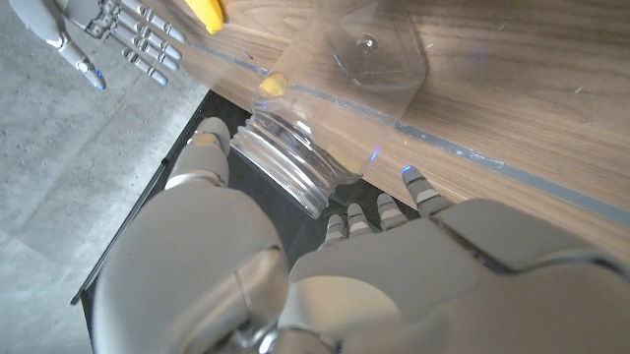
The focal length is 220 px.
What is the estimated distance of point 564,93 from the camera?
5.39 inches

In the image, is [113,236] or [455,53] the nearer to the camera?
[455,53]

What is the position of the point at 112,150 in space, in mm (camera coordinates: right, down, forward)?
(-705, -105, 781)

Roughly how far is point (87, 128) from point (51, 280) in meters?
0.581

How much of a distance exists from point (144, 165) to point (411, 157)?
966 millimetres

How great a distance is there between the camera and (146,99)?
0.763 m

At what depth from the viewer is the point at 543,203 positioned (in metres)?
0.227

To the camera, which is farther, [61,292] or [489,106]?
[61,292]

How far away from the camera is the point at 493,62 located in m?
0.148

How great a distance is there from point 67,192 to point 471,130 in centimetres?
113.2

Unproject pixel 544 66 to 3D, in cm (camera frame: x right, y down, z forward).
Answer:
(14.1, -6.5, 13.2)

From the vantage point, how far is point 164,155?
0.884 metres

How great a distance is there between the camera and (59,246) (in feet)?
2.648

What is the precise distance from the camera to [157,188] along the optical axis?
859 mm

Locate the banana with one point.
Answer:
(205,10)

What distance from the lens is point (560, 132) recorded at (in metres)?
0.158

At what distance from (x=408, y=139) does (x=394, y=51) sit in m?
0.137

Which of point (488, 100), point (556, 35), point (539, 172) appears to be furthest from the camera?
point (539, 172)
